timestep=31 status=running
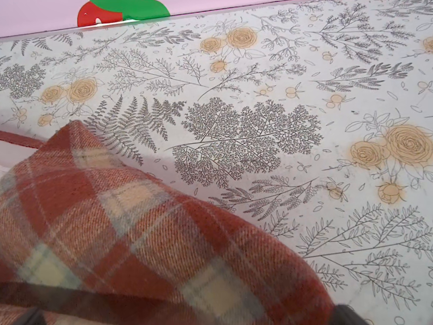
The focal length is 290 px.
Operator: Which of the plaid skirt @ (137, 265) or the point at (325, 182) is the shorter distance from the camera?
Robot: The plaid skirt @ (137, 265).
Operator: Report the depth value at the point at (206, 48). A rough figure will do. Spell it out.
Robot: Three hundred seventy-eight millimetres.
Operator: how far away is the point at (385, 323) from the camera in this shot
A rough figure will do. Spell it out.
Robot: Two hundred twenty-five millimetres.
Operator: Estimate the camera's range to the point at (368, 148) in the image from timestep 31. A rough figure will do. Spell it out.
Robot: Two hundred ninety-six millimetres.
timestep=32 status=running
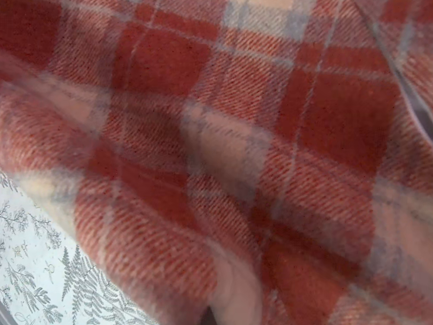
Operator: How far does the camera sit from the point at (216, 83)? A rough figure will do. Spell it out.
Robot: One hundred sixty-five millimetres.
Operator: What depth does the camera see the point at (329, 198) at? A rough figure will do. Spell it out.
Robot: One hundred forty-one millimetres.
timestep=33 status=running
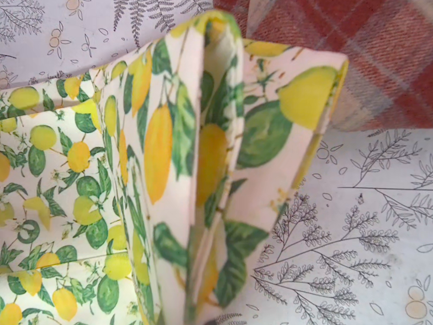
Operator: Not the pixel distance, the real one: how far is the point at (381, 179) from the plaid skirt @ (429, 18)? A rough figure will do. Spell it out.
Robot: Ninety-eight millimetres.
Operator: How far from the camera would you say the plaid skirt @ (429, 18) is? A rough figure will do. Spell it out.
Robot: One hundred eighty-seven millimetres.
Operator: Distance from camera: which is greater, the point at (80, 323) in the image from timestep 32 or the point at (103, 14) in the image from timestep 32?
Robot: The point at (80, 323) in the image from timestep 32.
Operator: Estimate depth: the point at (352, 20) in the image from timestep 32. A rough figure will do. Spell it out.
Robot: One hundred thirty-six millimetres.
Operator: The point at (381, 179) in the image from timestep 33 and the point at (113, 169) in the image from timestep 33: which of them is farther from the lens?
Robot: The point at (381, 179) in the image from timestep 33.
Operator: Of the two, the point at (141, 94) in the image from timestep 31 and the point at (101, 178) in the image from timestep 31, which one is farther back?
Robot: The point at (141, 94) in the image from timestep 31.
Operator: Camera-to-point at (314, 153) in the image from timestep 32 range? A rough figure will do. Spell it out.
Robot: One hundred forty-seven millimetres.
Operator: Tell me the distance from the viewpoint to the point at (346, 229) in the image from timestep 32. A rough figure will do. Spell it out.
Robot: One hundred thirty-seven millimetres.
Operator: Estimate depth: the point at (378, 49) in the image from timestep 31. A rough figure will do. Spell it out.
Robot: Three hundred fifty-nine millimetres.
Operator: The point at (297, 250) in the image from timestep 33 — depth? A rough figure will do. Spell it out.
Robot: Two hundred twenty-one millimetres.
